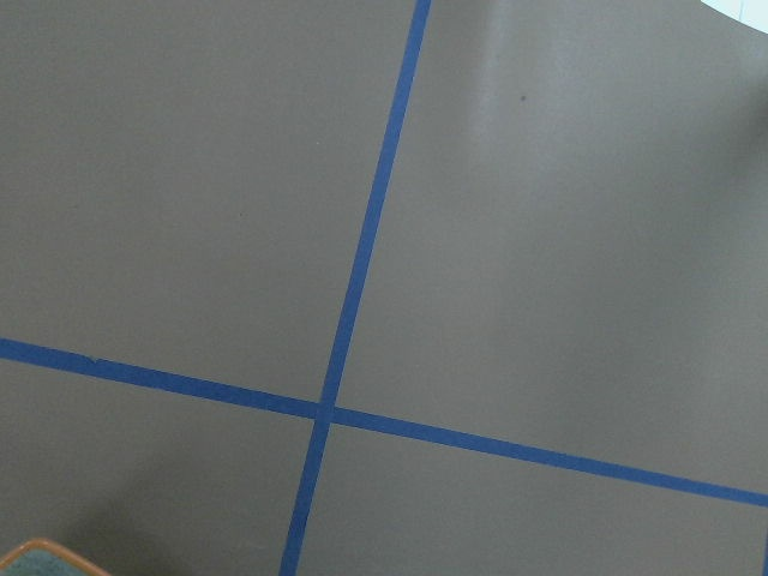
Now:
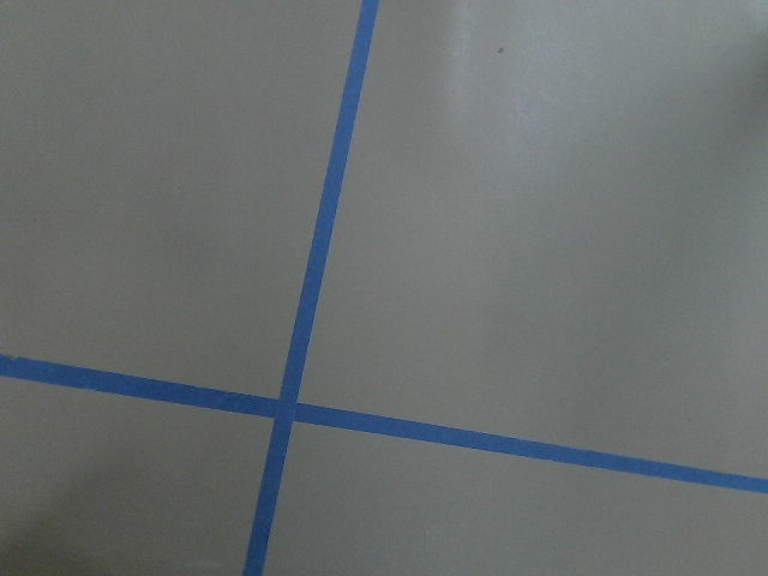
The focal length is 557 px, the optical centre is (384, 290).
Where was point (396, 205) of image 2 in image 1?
[426, 235]
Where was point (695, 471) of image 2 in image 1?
[671, 478]
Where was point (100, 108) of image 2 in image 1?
[175, 139]
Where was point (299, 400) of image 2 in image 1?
[336, 404]
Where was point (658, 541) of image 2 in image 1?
[636, 538]
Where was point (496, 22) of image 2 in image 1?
[520, 72]
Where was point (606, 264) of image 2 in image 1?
[605, 293]
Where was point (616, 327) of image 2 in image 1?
[610, 349]
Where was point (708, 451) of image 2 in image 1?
[683, 461]
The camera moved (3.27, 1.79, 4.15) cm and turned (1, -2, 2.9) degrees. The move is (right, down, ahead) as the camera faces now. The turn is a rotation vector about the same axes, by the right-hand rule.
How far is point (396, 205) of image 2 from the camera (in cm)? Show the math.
Match in image 1: (426, 235)
Lens distortion: small
With the camera's turn undone = (426, 235) rotated by (-1, 2, -2.9) degrees = (443, 242)
Parallax in x = 443 - 396 = 47 px
Pixels from centre = 443 - 384 = 59 px
Depth = (focal length · move right - pixels from centre · move ahead) / parallax = (557 · 3.27 - 59 · 4.15) / 47 = (1821.39 - 244.85) / 47 = 1576.54 / 47 = 33.5 cm
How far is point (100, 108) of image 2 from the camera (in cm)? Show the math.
Match in image 1: (175, 139)
Lens distortion: small
With the camera's turn undone = (175, 139) rotated by (-1, 2, -2.9) degrees = (191, 161)
Parallax in x = 191 - 100 = 91 px
Pixels from centre = 191 - 384 = -193 px
Depth = (focal length · move right - pixels from centre · move ahead) / parallax = (557 · 3.27 - (-193) · 4.15) / 91 = (1821.39 - (-800.95)) / 91 = 2622.34 / 91 = 28.8 cm
